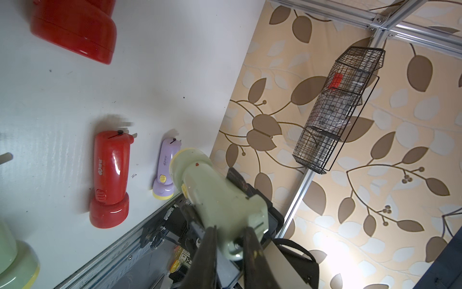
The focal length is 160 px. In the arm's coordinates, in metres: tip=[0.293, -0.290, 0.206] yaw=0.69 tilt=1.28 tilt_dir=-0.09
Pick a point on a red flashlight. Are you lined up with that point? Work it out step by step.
Red flashlight: pixel (109, 201)
Going straight down, the gripper lands at: (2, 120)
Offset right in the picture ≈ -0.040 m, after correcting for the viewing angle (in raw pixels, the point is right of the landing spot)
Offset up in the picture ≈ -0.112 m
Picture right, in the arm's axes = (cos(yaw), sin(yaw)) = (cos(0.69), sin(0.69)) = (0.771, 0.637)
Picture up, in the arm's axes = (-sin(yaw), cos(yaw)) = (-0.637, 0.771)
Move = offset right × picture right + offset up × picture up = -0.040 × (0.771, 0.637) + (-0.112) × (-0.637, 0.771) = (0.041, -0.112) m
New position = tip + move = (0.293, -0.290) + (0.041, -0.112) = (0.334, -0.402) m
Distance to move = √(0.041² + (-0.112)²) = 0.119 m
Lined up (within 0.02 m)? 0.119 ≥ 0.02, so no
